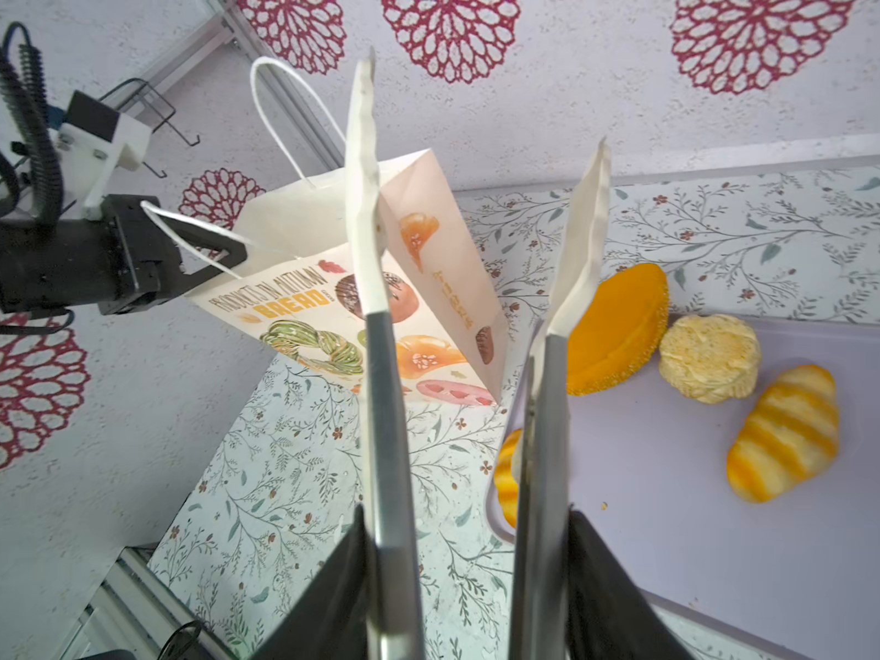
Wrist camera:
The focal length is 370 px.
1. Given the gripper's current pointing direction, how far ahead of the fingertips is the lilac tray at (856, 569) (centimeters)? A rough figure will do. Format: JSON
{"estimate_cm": 10}
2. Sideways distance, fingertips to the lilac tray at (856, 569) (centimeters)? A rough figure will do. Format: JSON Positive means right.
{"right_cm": 29}
